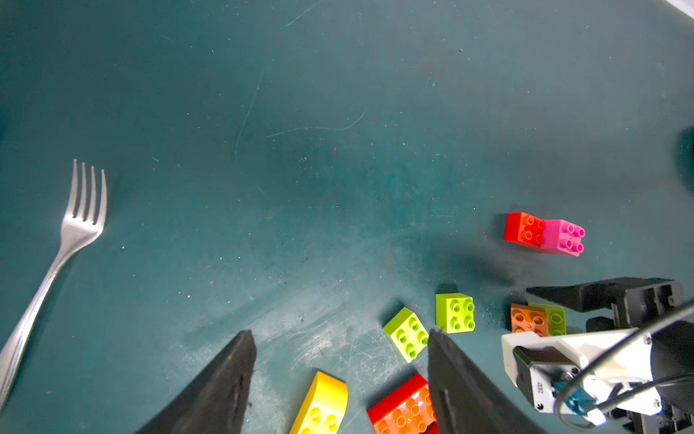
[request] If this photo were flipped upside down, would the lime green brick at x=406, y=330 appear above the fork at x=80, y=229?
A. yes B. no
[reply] A.
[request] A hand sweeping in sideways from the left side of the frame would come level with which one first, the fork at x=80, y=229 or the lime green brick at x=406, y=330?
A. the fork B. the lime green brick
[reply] A.
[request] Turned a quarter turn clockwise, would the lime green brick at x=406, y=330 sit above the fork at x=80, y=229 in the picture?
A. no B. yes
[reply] A.
